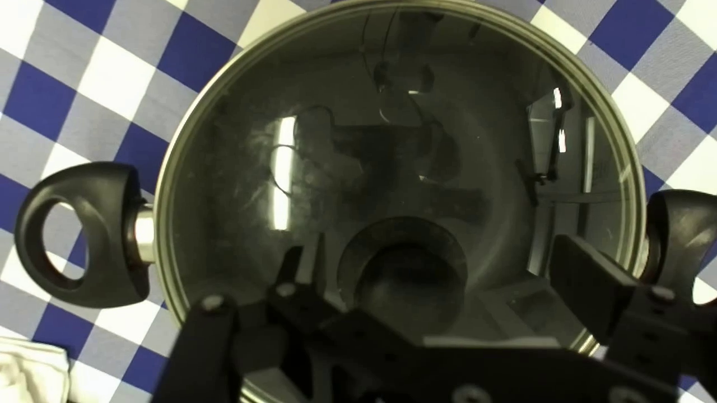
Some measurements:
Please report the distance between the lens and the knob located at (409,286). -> It's 16.2 cm away.
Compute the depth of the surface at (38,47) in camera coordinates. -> It's roughly 28.2 cm from the lens.
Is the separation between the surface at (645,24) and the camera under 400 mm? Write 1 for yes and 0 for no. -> 1
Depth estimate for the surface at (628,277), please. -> 12.7 cm, roughly.
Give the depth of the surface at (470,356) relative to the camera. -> Around 9.3 cm.
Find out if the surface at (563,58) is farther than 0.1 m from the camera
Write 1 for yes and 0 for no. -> 1
